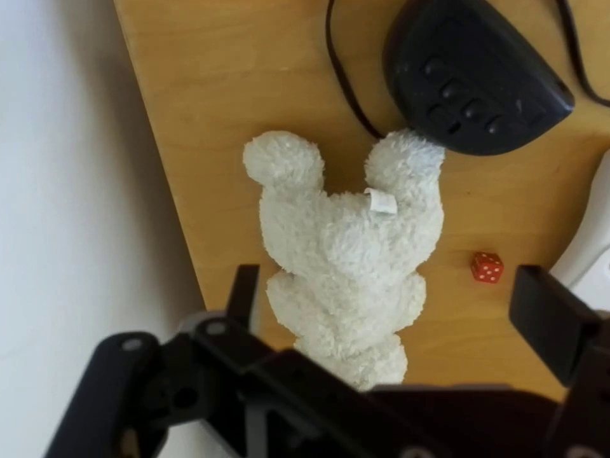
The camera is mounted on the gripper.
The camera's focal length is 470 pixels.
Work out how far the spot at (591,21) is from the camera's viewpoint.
248 mm

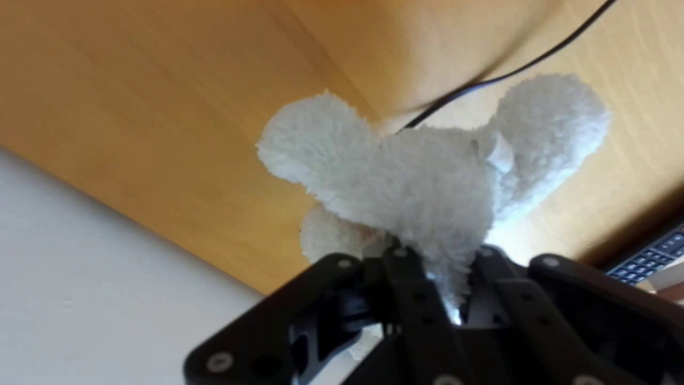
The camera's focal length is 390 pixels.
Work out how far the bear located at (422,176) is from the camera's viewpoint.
134 mm

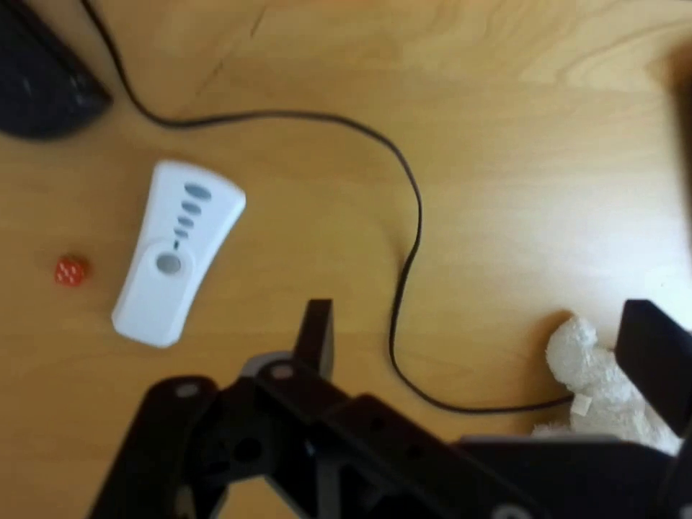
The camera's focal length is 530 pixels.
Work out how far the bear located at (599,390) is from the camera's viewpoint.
414 mm

